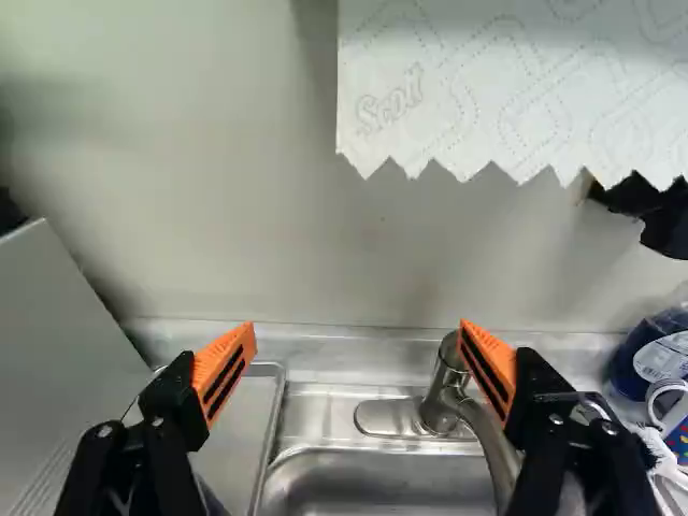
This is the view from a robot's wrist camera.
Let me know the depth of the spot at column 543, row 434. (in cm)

9.5

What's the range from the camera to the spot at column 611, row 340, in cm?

43.9

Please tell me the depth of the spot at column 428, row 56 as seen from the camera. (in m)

0.098

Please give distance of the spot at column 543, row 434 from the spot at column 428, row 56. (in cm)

15.1

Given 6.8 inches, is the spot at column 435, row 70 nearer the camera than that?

Yes

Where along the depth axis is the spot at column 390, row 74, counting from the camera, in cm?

10.0

